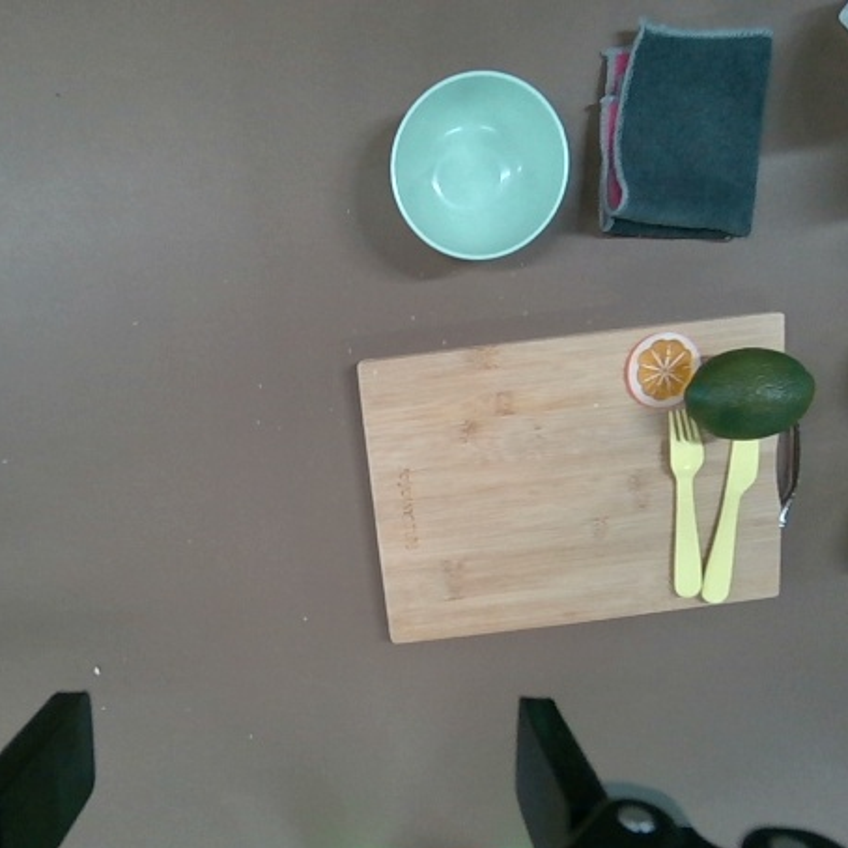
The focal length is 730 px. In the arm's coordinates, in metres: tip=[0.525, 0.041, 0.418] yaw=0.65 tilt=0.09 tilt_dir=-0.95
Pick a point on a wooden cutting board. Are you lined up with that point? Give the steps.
Wooden cutting board: at (523, 486)
Spot straight below the gripper: (342, 416)
Error right in the image ≈ 0.145 m
Error up in the image ≈ -0.057 m
Image right, in the arm's axes = (cos(yaw), sin(yaw)) = (cos(0.65), sin(0.65)) = (0.796, 0.605)
Image up, in the arm's axes = (-sin(yaw), cos(yaw)) = (-0.605, 0.796)
Move = error right * image right + error up * image up = 0.145 * (0.796, 0.605) + (-0.057) * (-0.605, 0.796) = (0.150, 0.042) m
Goal = tip + move = (0.525, 0.041) + (0.150, 0.042) = (0.675, 0.083) m
Distance to move = sqrt(0.150^2 + 0.042^2) = 0.156 m
Lined up (within 0.02 m)? 0.156 >= 0.02, so no
